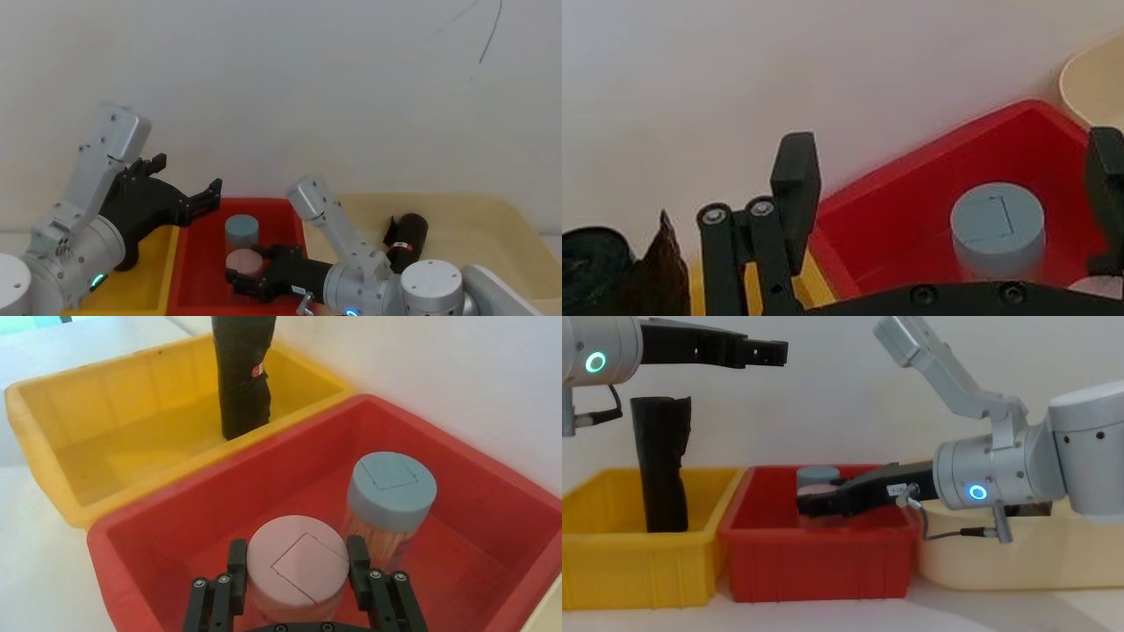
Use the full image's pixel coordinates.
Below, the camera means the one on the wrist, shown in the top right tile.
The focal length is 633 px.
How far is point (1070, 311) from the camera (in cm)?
10.5
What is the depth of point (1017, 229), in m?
0.33
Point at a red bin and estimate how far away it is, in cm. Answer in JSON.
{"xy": [953, 174], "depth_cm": 41.8}
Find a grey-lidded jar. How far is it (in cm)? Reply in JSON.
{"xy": [998, 233], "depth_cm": 32.7}
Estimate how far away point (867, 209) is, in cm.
39.3
